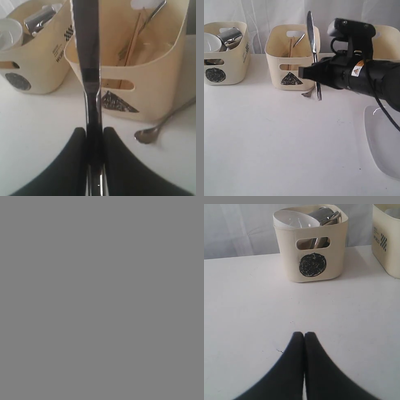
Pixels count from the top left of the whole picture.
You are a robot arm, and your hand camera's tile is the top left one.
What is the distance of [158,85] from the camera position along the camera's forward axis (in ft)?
0.93

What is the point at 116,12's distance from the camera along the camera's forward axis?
47.2 centimetres

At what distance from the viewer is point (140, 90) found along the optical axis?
0.952ft

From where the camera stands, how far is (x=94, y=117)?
11.2cm

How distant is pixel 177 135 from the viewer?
0.33m

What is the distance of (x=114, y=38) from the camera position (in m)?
0.48

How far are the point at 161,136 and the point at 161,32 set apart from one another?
26.4 centimetres

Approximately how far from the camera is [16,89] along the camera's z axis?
1.626ft

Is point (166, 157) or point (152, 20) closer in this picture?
point (166, 157)

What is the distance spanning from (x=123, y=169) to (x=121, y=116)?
1.000ft

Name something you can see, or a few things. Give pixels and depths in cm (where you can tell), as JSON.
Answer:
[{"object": "knife", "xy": [87, 49]}, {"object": "circle bin", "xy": [42, 61], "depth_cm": 44.4}, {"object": "triangle bin", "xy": [164, 81], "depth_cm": 28.5}, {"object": "steel utensil", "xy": [158, 9], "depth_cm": 44.9}]

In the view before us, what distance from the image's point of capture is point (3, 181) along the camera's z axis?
35.8 cm

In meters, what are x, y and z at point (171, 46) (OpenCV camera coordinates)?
(0.172, -0.120, 0.477)

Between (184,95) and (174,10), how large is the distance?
0.613 feet

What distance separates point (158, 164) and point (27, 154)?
0.762 ft

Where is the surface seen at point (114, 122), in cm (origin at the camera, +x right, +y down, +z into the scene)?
(3.1, 4.6, 37.7)

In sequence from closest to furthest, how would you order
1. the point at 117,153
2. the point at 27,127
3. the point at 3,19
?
the point at 117,153, the point at 27,127, the point at 3,19

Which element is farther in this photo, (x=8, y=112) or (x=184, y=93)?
(x=8, y=112)
